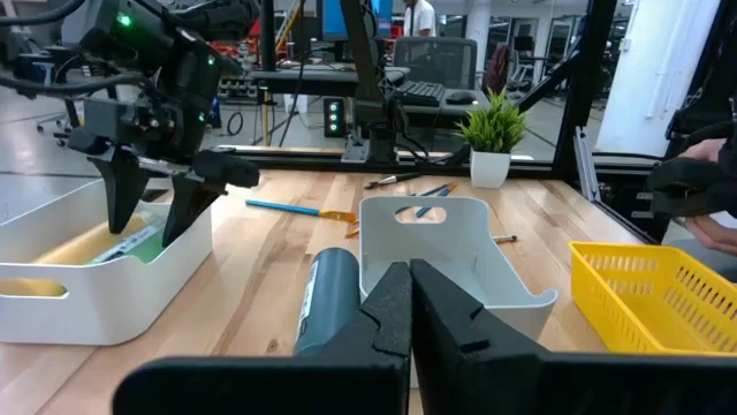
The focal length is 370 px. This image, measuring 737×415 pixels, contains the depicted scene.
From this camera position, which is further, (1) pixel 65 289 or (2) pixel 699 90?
(2) pixel 699 90

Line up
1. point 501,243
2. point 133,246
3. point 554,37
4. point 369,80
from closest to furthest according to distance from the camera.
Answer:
point 133,246, point 501,243, point 369,80, point 554,37

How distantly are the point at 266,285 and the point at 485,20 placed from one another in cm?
396.5

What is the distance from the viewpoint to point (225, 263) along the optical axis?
43.1 centimetres

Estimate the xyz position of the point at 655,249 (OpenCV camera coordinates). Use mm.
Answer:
(287, 39, 372)

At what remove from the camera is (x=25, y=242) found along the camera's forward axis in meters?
0.363

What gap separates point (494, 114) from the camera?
635 millimetres

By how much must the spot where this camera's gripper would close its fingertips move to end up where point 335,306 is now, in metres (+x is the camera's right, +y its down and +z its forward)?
(-0.038, 0.055, 0.182)

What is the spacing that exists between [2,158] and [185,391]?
13.390 ft

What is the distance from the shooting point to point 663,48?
273.2 cm

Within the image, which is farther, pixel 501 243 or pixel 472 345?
pixel 501 243

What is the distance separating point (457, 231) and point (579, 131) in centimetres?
43.0

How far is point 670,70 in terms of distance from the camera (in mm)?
2758

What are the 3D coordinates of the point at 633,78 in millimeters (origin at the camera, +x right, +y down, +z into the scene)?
(2143, -1079, 3015)

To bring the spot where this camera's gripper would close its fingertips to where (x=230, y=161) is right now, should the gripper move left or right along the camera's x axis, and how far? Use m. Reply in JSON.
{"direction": "left", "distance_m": 0.147}

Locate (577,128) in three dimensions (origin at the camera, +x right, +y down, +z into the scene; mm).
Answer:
(381, -153, 686)

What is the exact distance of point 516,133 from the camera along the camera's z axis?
0.637 m

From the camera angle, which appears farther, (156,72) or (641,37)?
(641,37)

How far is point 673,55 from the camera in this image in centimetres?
271.8

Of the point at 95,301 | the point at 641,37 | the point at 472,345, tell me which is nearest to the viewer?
the point at 472,345

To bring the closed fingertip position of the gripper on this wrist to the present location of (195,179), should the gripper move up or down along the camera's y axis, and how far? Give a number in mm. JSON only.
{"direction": "up", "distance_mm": 50}

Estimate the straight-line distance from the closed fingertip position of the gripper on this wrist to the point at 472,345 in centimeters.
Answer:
5.0

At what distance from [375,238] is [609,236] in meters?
0.349

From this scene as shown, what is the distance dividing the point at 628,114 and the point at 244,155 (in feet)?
11.162

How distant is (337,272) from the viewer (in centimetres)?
32.6

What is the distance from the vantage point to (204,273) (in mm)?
413

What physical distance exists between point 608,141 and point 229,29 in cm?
375.4
